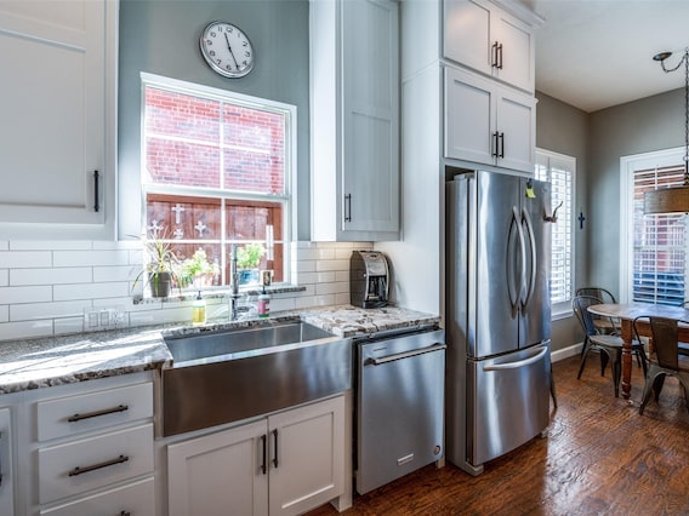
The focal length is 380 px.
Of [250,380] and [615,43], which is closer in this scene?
[250,380]

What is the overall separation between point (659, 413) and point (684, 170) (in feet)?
8.44

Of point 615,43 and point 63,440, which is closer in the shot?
point 63,440

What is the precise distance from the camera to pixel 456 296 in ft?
7.44

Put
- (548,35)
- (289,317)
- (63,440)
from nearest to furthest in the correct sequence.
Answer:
(63,440) → (289,317) → (548,35)

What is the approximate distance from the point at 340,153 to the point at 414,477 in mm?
1942

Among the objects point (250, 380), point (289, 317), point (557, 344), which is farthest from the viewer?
point (557, 344)

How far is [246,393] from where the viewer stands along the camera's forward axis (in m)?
1.59

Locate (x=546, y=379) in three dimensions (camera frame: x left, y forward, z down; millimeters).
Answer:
(-1368, 2634, 827)

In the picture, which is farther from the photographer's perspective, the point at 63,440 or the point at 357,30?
the point at 357,30

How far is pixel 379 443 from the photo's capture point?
2.00 m

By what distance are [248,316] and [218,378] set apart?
685mm

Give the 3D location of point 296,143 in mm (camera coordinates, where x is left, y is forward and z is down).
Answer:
(314, 2507, -748)

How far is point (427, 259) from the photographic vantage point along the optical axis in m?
2.34

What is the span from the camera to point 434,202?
7.50 ft

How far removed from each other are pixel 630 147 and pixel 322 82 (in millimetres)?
4031

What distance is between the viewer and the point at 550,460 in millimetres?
2422

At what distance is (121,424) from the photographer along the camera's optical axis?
1.37 metres

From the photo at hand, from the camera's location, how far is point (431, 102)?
90.4 inches

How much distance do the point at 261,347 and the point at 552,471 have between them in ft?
6.15

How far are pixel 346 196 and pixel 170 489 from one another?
64.5 inches

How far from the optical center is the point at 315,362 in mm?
1783

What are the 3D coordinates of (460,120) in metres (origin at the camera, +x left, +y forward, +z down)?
(-0.69, 2.31, -0.82)
